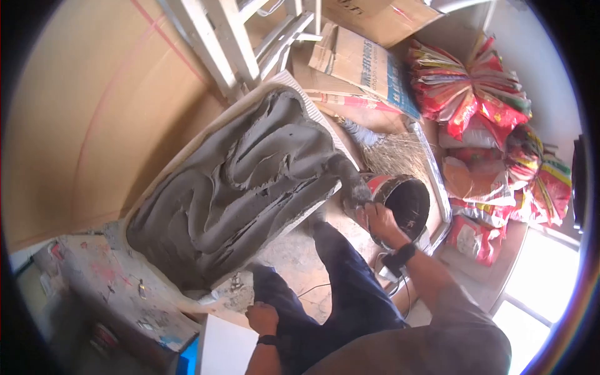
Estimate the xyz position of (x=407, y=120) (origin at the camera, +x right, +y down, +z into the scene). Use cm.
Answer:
(68.8, -38.3, 96.8)

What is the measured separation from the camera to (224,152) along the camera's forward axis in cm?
48.6

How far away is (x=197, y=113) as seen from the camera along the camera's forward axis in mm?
609

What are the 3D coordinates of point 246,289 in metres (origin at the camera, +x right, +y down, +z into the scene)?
(-0.257, 0.573, 0.915)

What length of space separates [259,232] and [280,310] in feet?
0.937

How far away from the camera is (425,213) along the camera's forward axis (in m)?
0.687

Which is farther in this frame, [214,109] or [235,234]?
[214,109]

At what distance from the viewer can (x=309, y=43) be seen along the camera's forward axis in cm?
74.9

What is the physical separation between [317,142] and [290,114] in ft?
0.363

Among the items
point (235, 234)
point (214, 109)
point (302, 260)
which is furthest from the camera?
point (302, 260)

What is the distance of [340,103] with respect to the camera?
2.792 ft

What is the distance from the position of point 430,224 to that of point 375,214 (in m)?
1.050

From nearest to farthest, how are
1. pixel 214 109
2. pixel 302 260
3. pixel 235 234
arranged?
pixel 235 234 < pixel 214 109 < pixel 302 260

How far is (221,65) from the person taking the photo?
15.96 inches

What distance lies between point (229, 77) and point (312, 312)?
1.267m

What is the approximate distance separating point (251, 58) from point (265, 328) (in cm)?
73.3

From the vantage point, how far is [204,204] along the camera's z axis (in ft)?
1.622

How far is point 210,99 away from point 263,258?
2.520ft

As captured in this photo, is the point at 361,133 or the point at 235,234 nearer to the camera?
the point at 235,234

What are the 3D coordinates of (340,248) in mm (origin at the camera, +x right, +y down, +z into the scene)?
(172, 237, 668)

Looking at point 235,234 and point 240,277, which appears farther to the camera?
point 240,277

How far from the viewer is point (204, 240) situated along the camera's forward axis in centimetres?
50.2

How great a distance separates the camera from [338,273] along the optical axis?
0.600 m
